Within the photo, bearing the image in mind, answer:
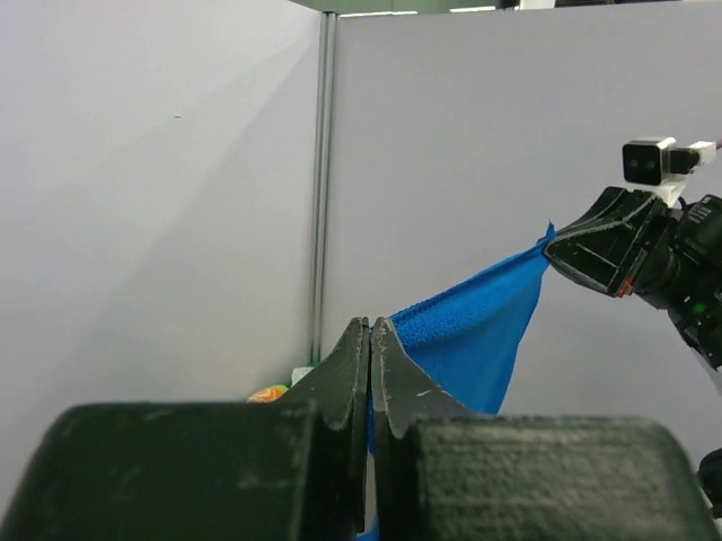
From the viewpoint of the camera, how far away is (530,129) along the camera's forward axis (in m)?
0.83

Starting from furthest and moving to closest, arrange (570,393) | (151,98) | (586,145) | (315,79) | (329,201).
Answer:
1. (329,201)
2. (315,79)
3. (570,393)
4. (586,145)
5. (151,98)

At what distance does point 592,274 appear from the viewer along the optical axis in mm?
403

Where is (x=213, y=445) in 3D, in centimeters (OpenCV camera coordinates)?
(-1.1, 1.3, 3.2)

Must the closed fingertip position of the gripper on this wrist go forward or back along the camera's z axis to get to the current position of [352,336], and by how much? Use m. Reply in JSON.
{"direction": "back", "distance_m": 0.028}

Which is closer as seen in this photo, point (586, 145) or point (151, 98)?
point (151, 98)

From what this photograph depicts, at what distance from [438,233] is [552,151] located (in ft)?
0.93

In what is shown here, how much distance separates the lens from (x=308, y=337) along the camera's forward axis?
1256 millimetres

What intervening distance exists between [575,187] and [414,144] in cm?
34.1

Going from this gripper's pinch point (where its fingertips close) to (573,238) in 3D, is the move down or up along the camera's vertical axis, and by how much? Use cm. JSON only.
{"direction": "up", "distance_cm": 4.8}

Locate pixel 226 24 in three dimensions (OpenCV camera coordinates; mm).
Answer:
(-253, -445, 786)

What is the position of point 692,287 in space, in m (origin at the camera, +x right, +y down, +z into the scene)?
(0.333, 0.017, 0.446)

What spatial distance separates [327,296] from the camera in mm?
1198

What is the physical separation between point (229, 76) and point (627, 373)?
3.094 ft

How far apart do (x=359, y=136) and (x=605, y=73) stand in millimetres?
509

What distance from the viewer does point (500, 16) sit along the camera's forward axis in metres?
0.81

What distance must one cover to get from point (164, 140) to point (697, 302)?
789 millimetres

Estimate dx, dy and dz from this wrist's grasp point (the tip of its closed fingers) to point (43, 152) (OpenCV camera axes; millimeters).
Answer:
(-448, -183, 452)

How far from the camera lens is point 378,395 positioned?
0.273ft

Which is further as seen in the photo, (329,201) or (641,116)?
(329,201)

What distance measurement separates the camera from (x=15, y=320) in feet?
2.05

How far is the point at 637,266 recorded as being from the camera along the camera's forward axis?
0.40 meters

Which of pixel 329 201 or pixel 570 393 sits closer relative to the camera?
pixel 570 393

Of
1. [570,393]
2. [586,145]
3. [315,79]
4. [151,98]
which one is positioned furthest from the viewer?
[315,79]

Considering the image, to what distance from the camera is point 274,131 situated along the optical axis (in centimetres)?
95.0

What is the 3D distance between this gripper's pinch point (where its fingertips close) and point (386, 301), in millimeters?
952

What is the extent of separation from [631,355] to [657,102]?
45.4 cm
